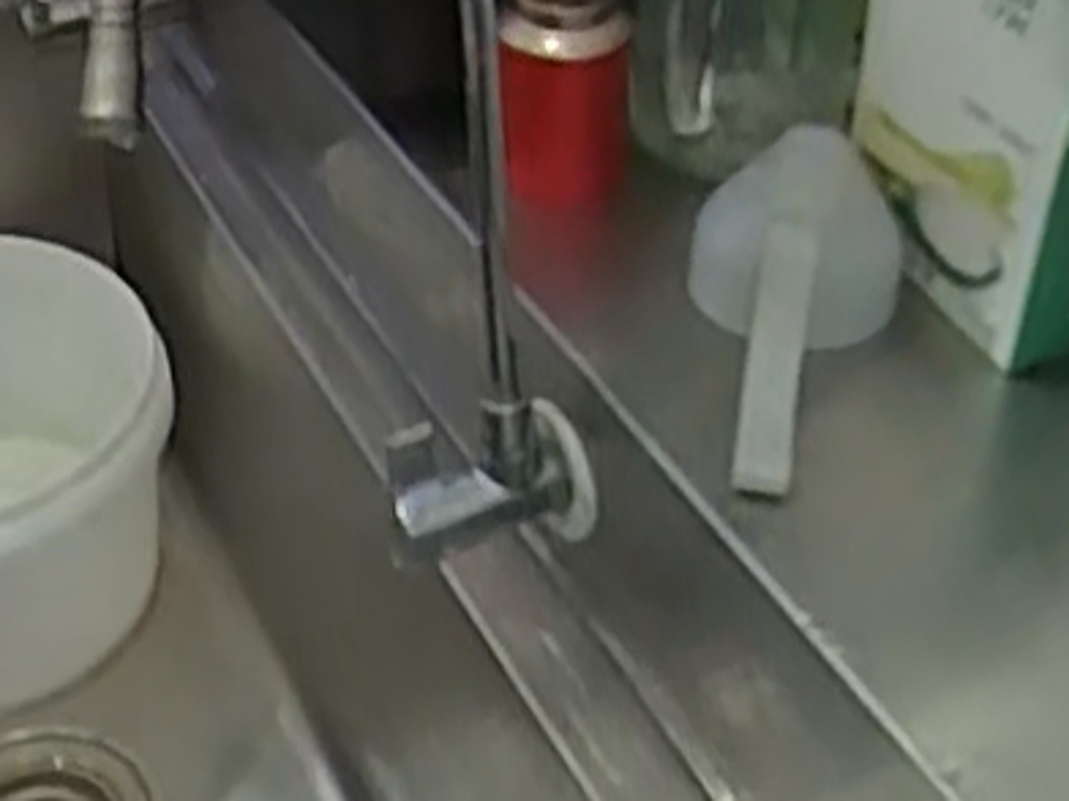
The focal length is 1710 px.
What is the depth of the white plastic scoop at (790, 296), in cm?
47.8
